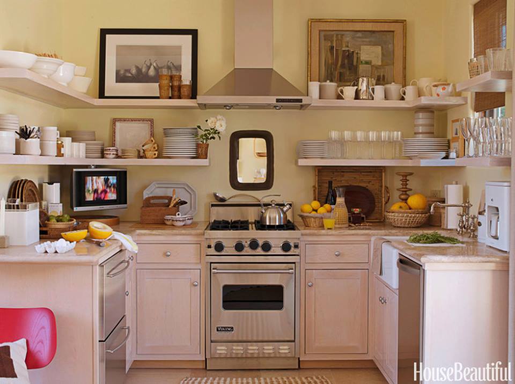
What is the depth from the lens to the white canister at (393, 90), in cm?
432.4
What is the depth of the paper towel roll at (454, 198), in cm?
396.3
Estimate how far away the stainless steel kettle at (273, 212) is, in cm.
401.6
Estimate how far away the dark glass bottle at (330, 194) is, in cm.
438.3
